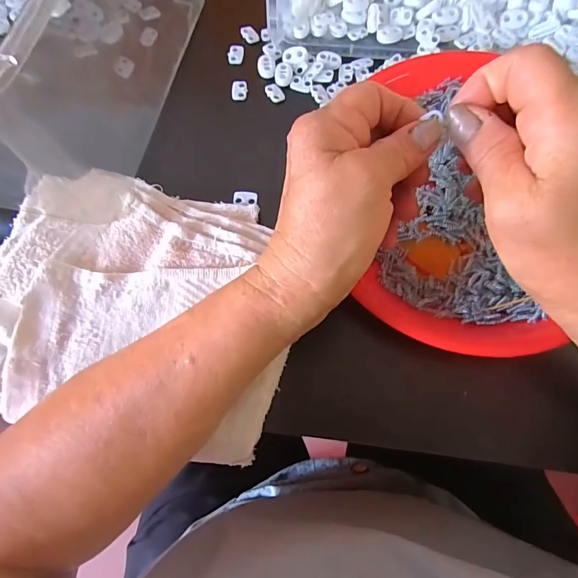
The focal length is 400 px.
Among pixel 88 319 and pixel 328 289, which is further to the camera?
pixel 88 319

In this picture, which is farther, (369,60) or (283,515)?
(369,60)

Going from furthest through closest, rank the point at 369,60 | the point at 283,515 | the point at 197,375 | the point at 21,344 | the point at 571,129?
the point at 369,60
the point at 283,515
the point at 21,344
the point at 197,375
the point at 571,129

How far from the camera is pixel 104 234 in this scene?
28.9 cm

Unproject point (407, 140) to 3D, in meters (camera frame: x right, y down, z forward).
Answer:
(0.061, -0.076, 0.204)

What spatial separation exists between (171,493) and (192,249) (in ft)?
0.91

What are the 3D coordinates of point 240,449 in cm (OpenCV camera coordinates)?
(-3.1, 10.1, 25.1)

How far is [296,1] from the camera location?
34.5 cm

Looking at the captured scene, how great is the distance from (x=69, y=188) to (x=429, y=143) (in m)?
0.25

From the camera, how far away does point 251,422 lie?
0.25 metres

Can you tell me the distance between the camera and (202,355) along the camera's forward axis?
0.19m

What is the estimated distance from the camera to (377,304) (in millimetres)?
264

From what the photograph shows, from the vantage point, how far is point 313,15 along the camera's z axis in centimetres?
34.4

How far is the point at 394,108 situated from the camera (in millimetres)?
211

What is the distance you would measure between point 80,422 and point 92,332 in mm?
79

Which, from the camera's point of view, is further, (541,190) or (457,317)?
(457,317)

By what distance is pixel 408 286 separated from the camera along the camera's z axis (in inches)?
10.78

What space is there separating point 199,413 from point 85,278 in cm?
13.5

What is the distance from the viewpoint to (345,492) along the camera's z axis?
361 millimetres

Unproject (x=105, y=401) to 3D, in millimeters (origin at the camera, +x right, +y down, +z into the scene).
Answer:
(-91, 56, 197)

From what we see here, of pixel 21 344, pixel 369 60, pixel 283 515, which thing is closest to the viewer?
pixel 21 344

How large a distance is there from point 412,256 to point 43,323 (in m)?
0.26

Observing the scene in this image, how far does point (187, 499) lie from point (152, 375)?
27.1cm
